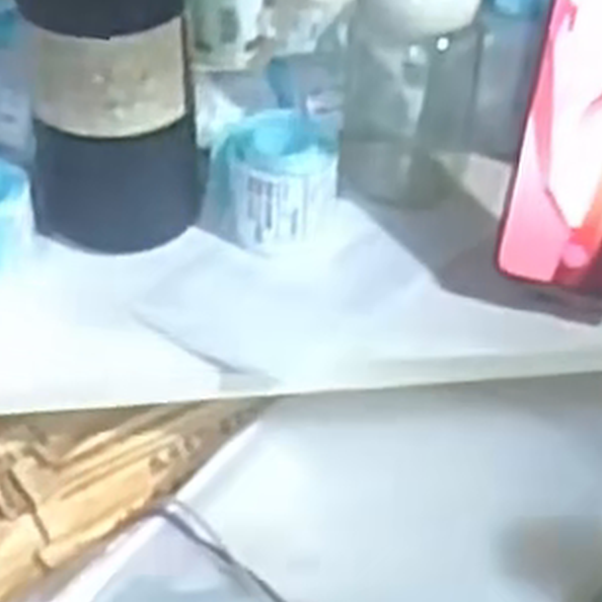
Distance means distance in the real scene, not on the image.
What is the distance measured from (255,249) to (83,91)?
4.73 inches

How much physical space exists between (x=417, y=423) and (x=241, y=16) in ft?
0.908

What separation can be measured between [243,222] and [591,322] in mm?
184

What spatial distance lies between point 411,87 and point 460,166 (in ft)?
0.174

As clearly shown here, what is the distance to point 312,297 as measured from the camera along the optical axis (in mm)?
656

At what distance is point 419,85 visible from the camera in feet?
2.399

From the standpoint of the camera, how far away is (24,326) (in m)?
0.642

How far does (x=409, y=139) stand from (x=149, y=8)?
0.190 meters

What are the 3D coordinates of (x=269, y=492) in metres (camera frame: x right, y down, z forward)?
(-0.016, 0.098, 0.656)

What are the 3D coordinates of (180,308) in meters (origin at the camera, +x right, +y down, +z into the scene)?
(-0.060, 0.004, 0.649)

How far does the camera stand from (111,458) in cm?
68.6

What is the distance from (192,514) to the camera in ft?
2.091

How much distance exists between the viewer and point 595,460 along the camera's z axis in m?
0.698

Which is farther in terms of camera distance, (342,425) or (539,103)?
(342,425)

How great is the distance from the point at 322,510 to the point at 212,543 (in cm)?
6.5

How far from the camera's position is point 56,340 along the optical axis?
2.100 ft

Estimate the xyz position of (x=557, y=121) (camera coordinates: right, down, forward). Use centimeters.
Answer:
(12.3, -8.6, 62.0)

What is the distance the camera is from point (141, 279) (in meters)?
0.658

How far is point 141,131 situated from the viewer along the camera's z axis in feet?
2.086
